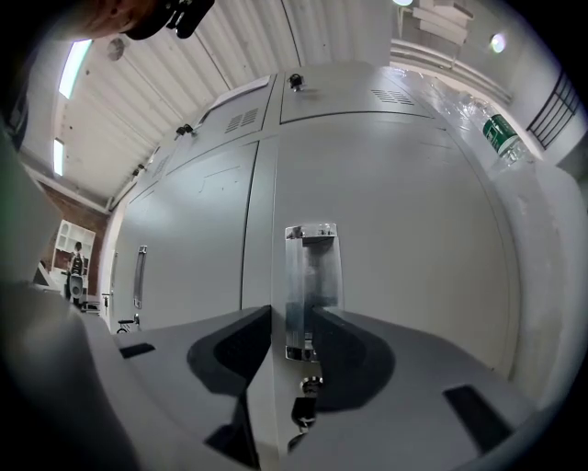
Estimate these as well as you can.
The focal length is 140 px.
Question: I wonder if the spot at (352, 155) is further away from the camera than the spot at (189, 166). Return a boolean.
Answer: False

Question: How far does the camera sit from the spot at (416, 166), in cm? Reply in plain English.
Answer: I'd say 10.8 centimetres.

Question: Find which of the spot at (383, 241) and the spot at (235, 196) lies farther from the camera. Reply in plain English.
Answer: It would be the spot at (235, 196).

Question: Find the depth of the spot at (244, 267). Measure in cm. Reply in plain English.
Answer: About 12.0 centimetres from the camera.

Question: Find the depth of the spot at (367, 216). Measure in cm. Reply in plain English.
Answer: Looks like 10.7 centimetres.

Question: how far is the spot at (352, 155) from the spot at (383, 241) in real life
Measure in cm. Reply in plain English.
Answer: Around 9.6 centimetres, point to point.

